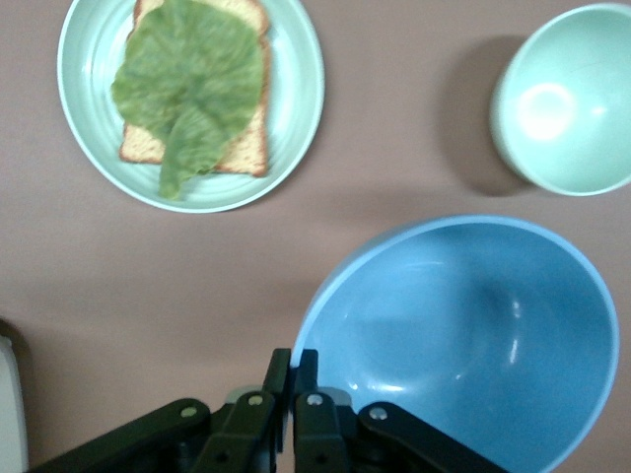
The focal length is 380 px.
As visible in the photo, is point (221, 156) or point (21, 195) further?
point (21, 195)

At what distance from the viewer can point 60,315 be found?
344 millimetres

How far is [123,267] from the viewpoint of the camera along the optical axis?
339mm

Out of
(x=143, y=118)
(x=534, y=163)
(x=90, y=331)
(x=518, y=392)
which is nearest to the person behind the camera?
(x=518, y=392)

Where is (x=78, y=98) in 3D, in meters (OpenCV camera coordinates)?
(-0.187, -0.111, 0.295)

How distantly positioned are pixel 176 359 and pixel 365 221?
0.217 meters

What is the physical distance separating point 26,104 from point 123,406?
0.280 m

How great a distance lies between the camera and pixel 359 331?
0.190 meters

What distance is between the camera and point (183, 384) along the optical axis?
36.1 centimetres

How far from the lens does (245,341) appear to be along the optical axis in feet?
1.170

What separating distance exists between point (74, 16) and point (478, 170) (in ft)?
1.134

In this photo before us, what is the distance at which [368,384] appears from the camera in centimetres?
19.6

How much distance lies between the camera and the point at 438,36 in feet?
1.045

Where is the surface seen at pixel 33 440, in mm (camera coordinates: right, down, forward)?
(-273, 191, 363)

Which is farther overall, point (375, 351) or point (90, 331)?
point (90, 331)

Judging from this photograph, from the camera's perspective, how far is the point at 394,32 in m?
0.316

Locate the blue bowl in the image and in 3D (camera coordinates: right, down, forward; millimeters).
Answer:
(473,336), at (79, 49, 194)

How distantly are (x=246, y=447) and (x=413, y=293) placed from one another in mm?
119
